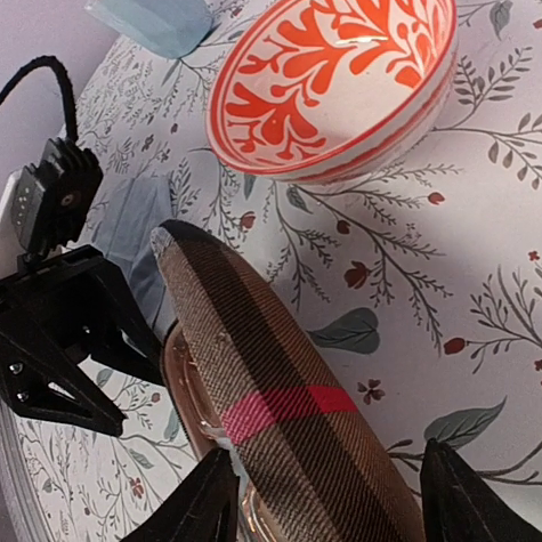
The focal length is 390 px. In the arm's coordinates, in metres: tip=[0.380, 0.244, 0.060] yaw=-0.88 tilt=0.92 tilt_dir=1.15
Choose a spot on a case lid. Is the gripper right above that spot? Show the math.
Case lid: pixel (288, 382)
Going straight down, the gripper lands at: (328, 464)
Offset right in the picture ≈ -0.002 m
Offset up in the picture ≈ 0.021 m
Picture right, in the arm's axes = (cos(yaw), sin(yaw)) = (cos(-0.88), sin(-0.88)) = (0.637, -0.771)
Picture up, in the arm's axes = (-sin(yaw), cos(yaw)) = (0.771, 0.637)
Move = offset right * picture right + offset up * picture up = -0.002 * (0.637, -0.771) + 0.021 * (0.771, 0.637) = (0.015, 0.015) m
Goal = tip + move = (0.380, 0.244) + (0.015, 0.015) = (0.395, 0.259) m
Length of the move = sqrt(0.015^2 + 0.015^2) = 0.021 m
Lined up (within 0.02 m)? 0.021 >= 0.02, so no
